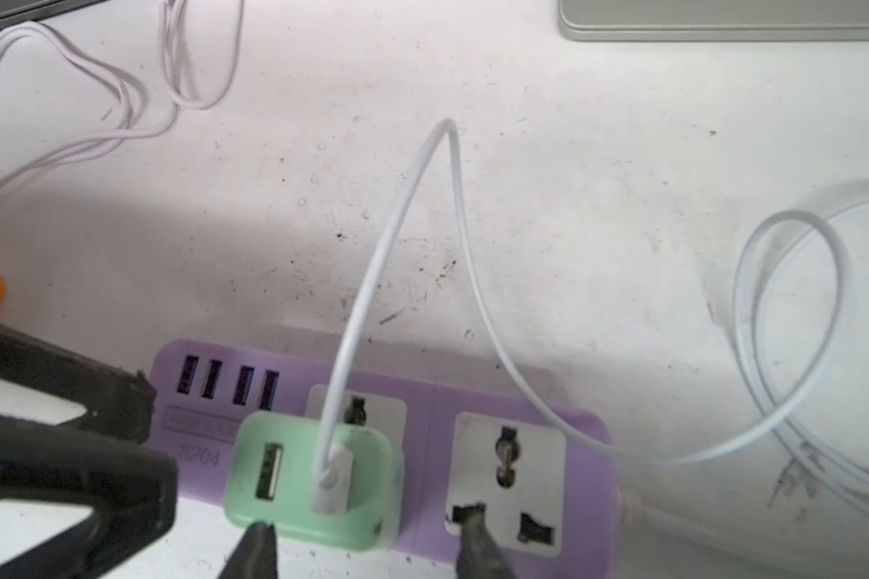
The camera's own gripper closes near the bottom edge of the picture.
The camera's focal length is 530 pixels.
In gripper-forward terms, how far away is the purple power strip located at (265, 381) from the tips?
[A] 1.6 inches
[B] 3.3 inches
-> B
From the jaws, how far left or right is the purple power strip located at (265, 381)?
[A] 1.3 inches left
[B] 1.3 inches right
-> A
how far is the green charger located at (270, 489) off the gripper centerline, left or right?
[A] 0.9 inches left
[B] 0.9 inches right
-> A
How much more forward travel do the fingers need to be level with the green charger located at (270, 489)?
[A] 2.5 inches
[B] 0.6 inches
[C] 1.2 inches
-> C
